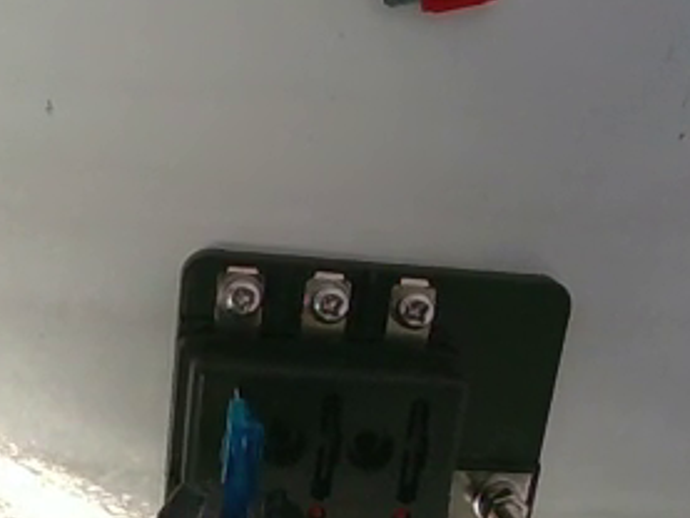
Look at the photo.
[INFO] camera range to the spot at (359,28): 170 mm
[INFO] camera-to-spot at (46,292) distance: 167 mm
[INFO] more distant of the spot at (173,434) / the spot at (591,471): the spot at (591,471)
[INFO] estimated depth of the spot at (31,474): 173 mm
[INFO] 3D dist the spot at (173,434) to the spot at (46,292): 33 mm
